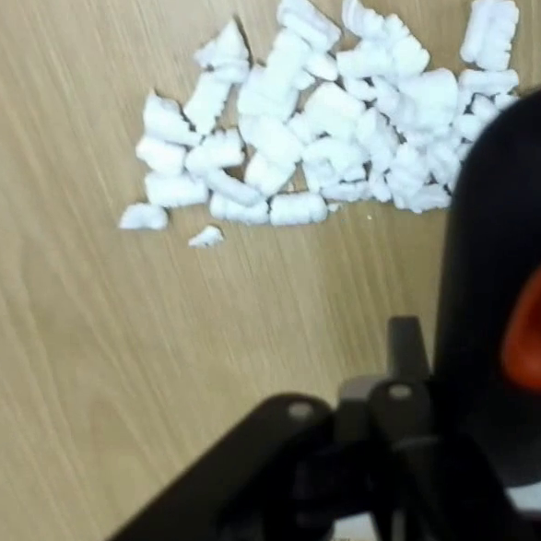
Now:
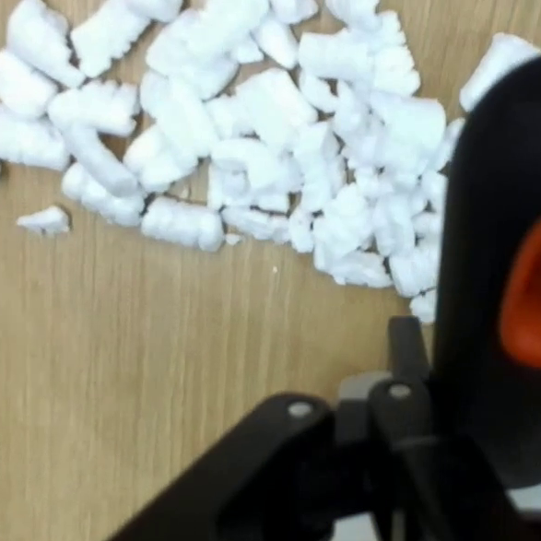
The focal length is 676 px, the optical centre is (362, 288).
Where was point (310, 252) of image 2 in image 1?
[390, 199]
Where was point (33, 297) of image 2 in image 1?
[214, 290]
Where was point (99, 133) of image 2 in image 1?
[223, 168]
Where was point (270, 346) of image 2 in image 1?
[382, 271]
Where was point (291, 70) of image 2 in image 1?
[336, 80]
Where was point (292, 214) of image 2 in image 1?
[369, 177]
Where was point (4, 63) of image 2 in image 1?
[147, 144]
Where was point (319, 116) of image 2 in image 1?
[366, 105]
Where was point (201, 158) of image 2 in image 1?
[296, 163]
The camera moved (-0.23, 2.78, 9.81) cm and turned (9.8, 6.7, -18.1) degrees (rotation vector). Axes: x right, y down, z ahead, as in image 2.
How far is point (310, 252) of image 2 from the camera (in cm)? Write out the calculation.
Same point in image 1: (390, 199)
Lens distortion: small
Corrected for the turn = (390, 199) rotated by (-9.8, -6.7, 18.1) degrees = (320, 314)
Parallax in y = 314 - 252 = 62 px
Pixels from centre = 314 - 288 = 26 px
Depth = (focal length * move down - pixels from centre * move ahead) / parallax = (676 * 2.78 - 26 * 9.81) / 62 = (1879.28 - 255.06) / 62 = 1624.22 / 62 = 26.2 cm
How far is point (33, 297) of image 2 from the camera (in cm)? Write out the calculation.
Same point in image 1: (214, 290)
Lens distortion: small
Corrected for the turn = (214, 290) rotated by (-9.8, -6.7, 18.1) degrees = (116, 346)
Parallax in x = 116 - 33 = 83 px
Pixels from centre = 116 - 362 = -246 px
Depth = (focal length * move right - pixels from centre * move ahead) / parallax = (676 * (-0.23) - (-246) * 9.81) / 83 = (-155.48 - (-2413.26)) / 83 = 2257.78 / 83 = 27.2 cm
